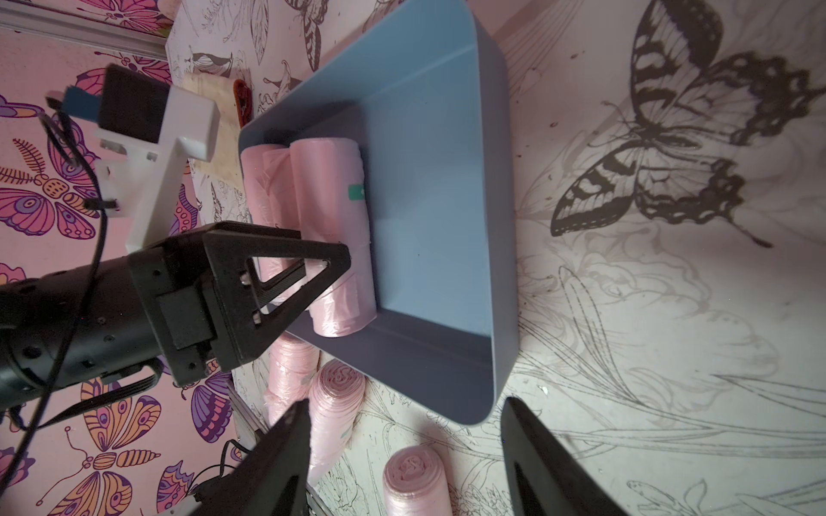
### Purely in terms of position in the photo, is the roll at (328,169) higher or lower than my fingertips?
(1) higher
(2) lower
(1) higher

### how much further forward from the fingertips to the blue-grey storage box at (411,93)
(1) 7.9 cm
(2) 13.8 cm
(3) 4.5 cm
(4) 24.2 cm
(2) 13.8 cm

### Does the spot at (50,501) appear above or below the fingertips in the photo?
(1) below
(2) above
(1) below

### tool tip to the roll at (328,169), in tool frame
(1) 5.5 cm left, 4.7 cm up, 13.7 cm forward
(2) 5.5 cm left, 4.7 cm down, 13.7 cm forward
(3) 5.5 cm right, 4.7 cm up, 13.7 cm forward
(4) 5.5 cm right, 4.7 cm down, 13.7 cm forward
(1) 5.5 cm left, 4.7 cm up, 13.7 cm forward

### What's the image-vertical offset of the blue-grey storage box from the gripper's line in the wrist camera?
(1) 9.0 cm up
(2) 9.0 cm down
(1) 9.0 cm up

